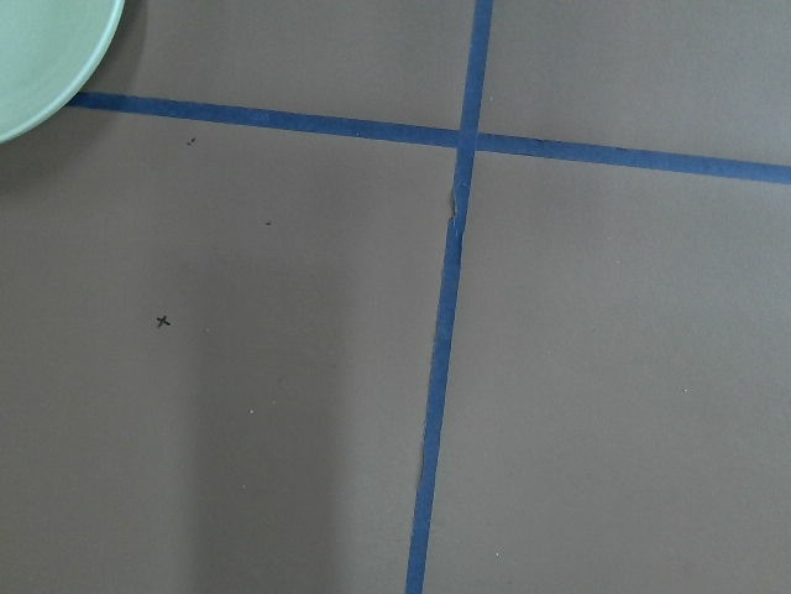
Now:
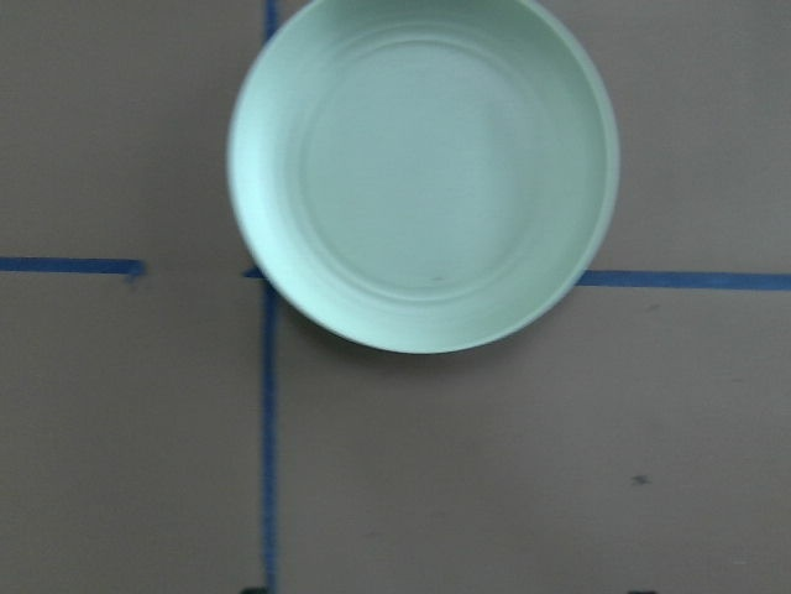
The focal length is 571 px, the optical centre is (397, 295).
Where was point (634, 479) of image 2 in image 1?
[157, 320]
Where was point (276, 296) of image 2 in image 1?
out of view
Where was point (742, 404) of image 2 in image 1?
[274, 249]
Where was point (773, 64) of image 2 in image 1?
out of view
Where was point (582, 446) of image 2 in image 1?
[112, 282]
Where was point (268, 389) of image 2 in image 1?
out of view
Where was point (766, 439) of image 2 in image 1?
[296, 289]
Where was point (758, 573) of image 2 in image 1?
[278, 426]
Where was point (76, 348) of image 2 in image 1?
out of view
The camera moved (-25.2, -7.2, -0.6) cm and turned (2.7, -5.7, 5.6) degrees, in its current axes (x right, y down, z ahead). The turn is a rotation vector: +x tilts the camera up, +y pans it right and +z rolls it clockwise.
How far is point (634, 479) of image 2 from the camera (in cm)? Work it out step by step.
In image 1: (157, 320)
Lens distortion: small
Corrected for the turn = (157, 320) rotated by (-2.7, 5.7, -5.6) degrees = (225, 366)
Disparity in x = 225 - 634 = -409 px
Pixels from centre = 225 - 397 = -172 px
Depth = (focal length * move right - pixels from centre * move ahead) / disparity = (571 * (-25.2) - (-172) * (-0.6)) / (-409) = (-14389.2 - 103.2) / (-409) = -14492.4 / (-409) = 35.4 cm
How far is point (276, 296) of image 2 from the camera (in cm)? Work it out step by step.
In image 1: out of view, so can't triangulate
Estimated depth ≈ 38.3 cm
